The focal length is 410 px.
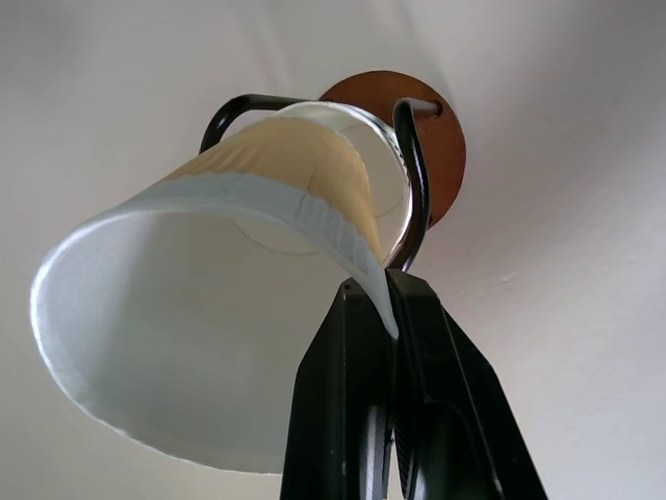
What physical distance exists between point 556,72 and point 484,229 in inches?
3.73

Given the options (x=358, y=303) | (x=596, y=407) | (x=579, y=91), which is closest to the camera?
(x=358, y=303)

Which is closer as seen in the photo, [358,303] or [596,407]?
[358,303]

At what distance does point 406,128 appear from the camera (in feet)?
0.439

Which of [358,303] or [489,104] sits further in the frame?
[489,104]

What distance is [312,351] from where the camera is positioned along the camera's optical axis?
0.215 ft

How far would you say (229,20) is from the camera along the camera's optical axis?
0.838 feet

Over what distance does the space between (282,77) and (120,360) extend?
0.701ft

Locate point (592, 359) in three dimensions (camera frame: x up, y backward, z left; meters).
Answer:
(-0.070, -0.264, -0.169)

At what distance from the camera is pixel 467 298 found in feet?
0.893

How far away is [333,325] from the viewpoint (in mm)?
68

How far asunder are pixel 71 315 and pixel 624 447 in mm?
344

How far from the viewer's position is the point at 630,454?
0.915ft

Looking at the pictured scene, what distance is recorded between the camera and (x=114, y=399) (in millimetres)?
89

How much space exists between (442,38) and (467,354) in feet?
0.710

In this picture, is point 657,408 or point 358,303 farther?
point 657,408

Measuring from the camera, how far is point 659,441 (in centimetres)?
26.9

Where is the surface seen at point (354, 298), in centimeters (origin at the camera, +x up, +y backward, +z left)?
(-0.8, -7.3, -0.4)

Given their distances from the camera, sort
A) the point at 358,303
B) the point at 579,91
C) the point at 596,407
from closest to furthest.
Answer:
1. the point at 358,303
2. the point at 579,91
3. the point at 596,407

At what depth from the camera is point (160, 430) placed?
93mm

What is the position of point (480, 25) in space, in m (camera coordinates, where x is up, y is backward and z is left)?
(0.124, -0.221, -0.081)

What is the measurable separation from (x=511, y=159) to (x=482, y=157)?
0.016m

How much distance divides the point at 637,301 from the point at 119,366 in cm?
27.9
